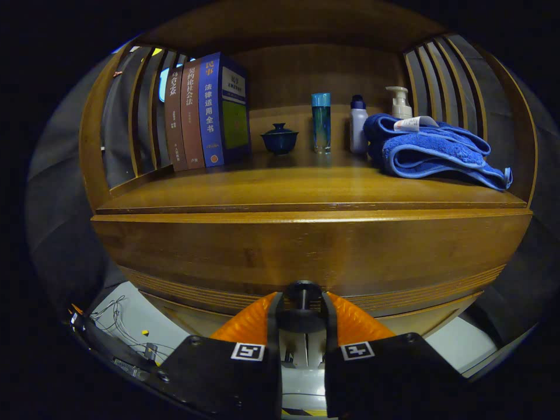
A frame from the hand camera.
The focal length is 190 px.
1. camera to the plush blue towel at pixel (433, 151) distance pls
13.1 centimeters
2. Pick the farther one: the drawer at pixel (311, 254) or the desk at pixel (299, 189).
The desk
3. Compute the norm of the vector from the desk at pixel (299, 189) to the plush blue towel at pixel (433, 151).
14.0 centimeters
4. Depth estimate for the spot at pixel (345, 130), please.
39.6 centimeters
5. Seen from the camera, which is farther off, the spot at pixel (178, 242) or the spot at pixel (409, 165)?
The spot at pixel (409, 165)
